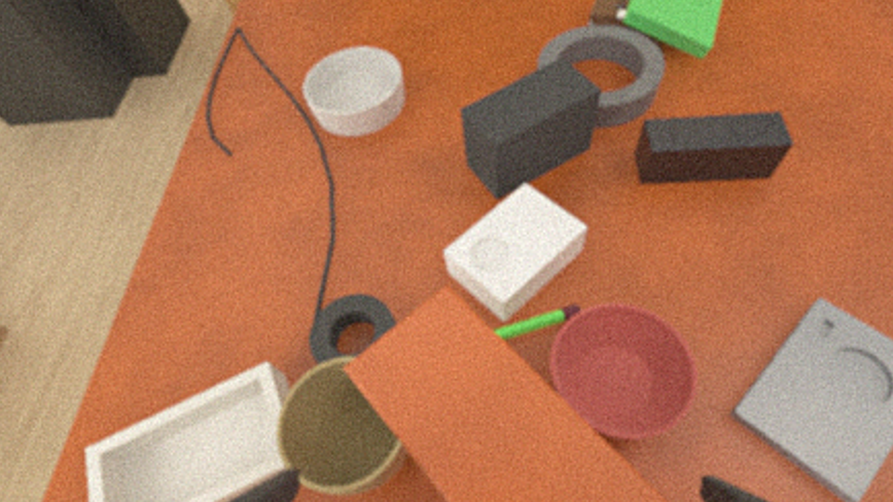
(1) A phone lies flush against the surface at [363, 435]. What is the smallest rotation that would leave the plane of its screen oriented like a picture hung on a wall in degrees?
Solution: 90
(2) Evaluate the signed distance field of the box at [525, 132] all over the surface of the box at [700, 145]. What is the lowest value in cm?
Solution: 4
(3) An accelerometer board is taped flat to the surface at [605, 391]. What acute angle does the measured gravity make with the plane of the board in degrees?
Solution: 90
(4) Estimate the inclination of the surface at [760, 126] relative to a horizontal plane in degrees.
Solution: 0
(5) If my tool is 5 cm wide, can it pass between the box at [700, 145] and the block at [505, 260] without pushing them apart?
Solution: yep
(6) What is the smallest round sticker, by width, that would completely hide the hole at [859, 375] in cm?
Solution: 4
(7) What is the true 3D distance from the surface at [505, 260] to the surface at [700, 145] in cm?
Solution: 17
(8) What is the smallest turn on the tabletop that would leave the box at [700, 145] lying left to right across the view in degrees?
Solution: 2
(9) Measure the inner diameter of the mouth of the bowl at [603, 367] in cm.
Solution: 8
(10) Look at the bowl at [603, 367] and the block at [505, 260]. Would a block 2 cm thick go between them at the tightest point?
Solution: yep
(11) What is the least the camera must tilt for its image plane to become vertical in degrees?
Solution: 56
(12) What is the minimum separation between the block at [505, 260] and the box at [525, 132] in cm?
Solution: 2
